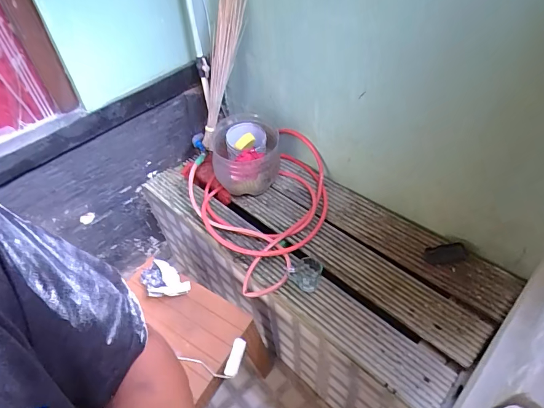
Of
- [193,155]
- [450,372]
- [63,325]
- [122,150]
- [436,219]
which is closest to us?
[63,325]

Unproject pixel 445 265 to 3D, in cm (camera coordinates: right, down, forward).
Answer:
(48.5, 17.2, 106.8)

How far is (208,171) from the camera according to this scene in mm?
1352

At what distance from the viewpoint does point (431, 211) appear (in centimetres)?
110.6

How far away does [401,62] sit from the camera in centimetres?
96.2

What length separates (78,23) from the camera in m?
0.867

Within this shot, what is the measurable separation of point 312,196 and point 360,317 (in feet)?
1.405

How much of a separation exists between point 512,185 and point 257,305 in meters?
0.813

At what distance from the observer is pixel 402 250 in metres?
1.116

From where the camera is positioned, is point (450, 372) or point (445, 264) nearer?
point (450, 372)

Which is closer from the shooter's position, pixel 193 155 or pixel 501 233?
pixel 501 233

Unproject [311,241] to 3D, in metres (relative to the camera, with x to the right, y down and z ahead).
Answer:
(0.122, 0.118, 1.168)

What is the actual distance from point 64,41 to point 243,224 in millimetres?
737

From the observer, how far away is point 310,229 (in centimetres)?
118.7

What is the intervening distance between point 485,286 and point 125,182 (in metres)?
1.177

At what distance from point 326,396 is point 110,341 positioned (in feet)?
4.044

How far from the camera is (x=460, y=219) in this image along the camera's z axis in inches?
41.81

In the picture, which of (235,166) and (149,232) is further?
(149,232)

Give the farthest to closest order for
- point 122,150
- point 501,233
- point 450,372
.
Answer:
point 122,150 → point 501,233 → point 450,372

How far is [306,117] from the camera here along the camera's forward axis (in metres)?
1.203

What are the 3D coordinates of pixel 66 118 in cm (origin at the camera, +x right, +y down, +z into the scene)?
(-60.1, -24.8, 102.9)

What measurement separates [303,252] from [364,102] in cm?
47.3

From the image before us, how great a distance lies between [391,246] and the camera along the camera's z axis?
112.8 centimetres
